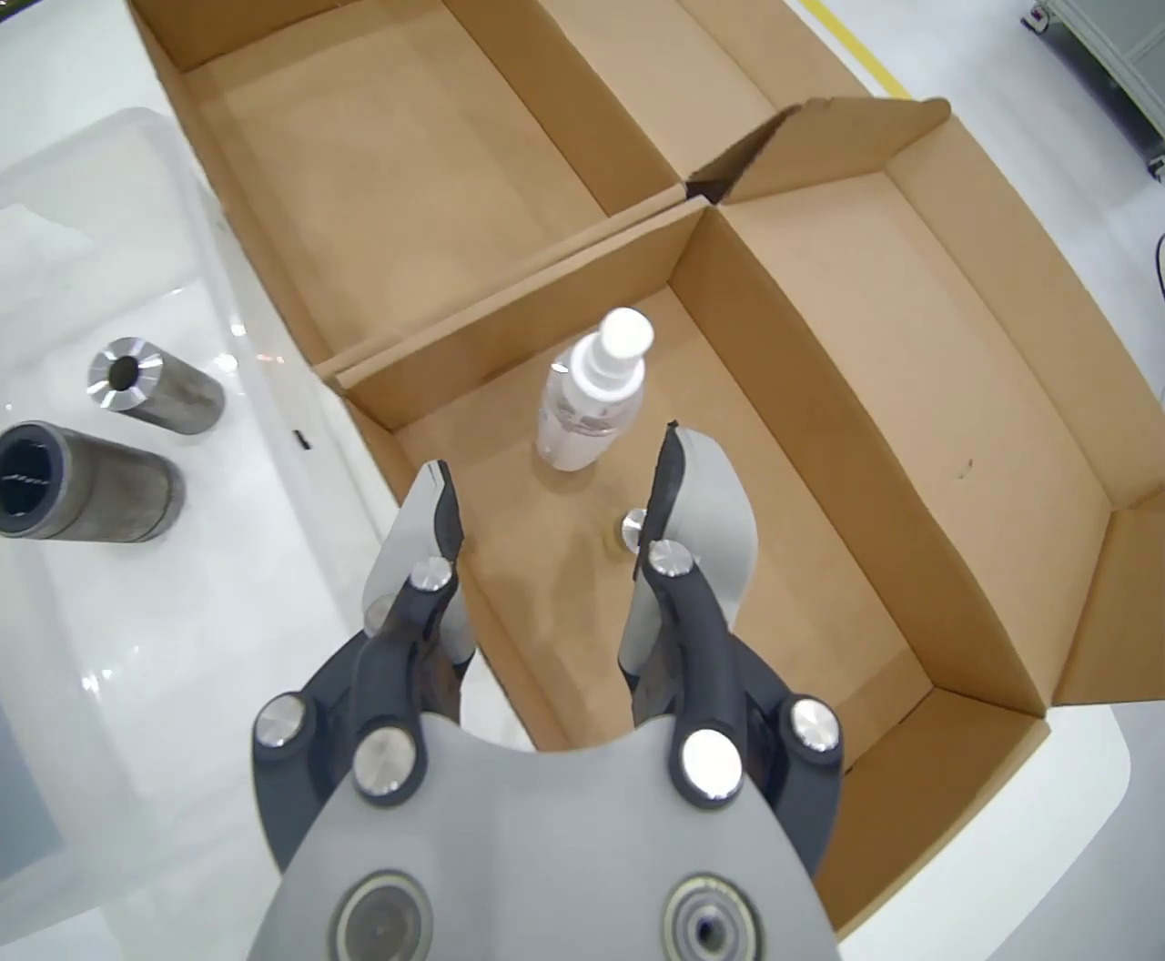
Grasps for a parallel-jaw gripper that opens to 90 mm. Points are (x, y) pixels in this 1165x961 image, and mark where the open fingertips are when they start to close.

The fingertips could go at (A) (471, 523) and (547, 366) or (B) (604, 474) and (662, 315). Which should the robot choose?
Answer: B

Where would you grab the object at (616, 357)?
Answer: [[506, 347], [697, 406]]

